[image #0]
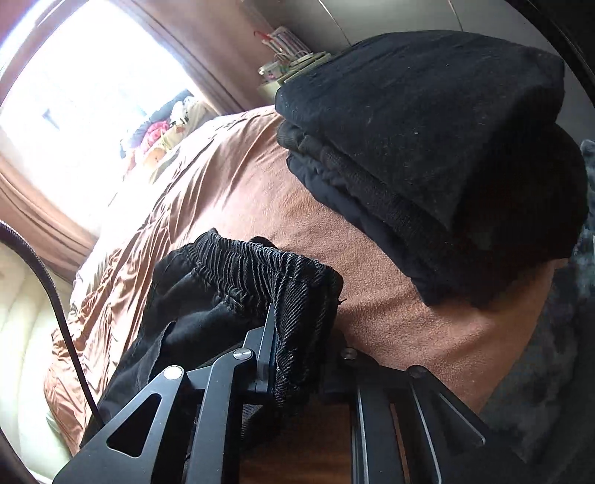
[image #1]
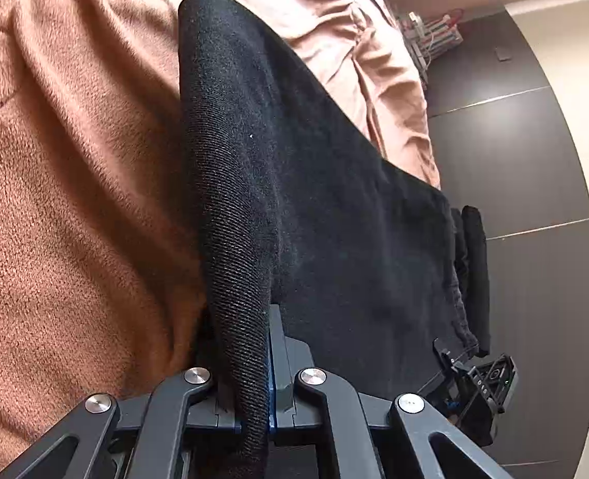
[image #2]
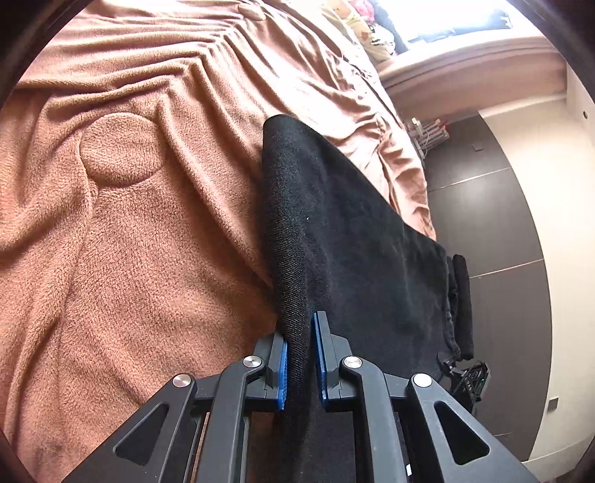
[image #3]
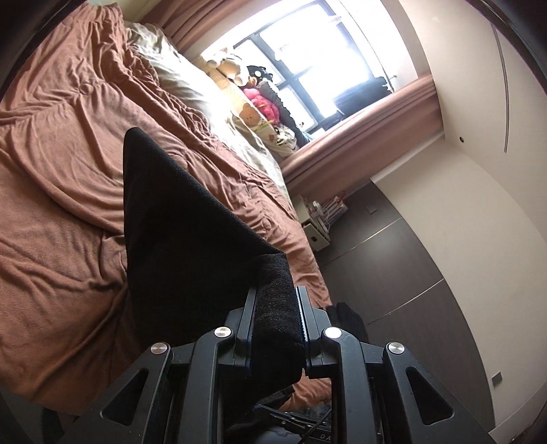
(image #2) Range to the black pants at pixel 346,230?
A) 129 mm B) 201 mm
B)
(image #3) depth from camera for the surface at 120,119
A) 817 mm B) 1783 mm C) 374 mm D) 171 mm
C)
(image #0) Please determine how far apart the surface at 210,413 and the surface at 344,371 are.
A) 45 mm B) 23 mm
A)
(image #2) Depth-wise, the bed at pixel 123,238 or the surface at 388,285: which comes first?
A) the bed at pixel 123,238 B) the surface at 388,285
A)
